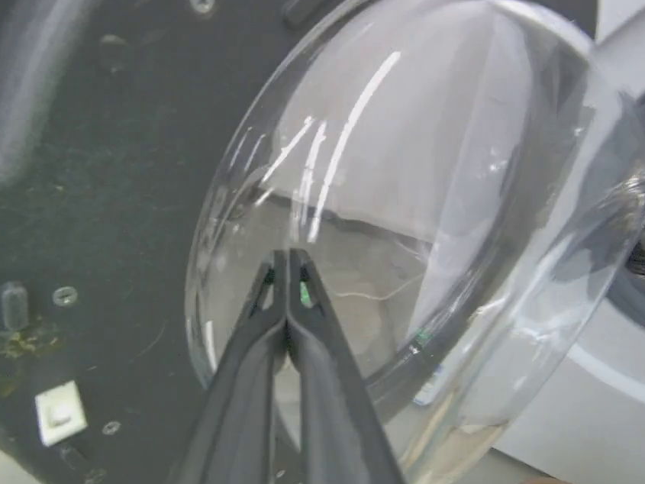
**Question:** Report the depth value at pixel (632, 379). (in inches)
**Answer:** 18.2 in

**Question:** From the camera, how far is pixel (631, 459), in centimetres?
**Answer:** 50.0 cm

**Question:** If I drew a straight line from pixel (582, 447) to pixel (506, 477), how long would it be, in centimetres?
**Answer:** 12.7 cm

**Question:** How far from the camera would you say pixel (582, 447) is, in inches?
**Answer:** 20.9 in

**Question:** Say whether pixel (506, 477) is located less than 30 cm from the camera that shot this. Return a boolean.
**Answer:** false

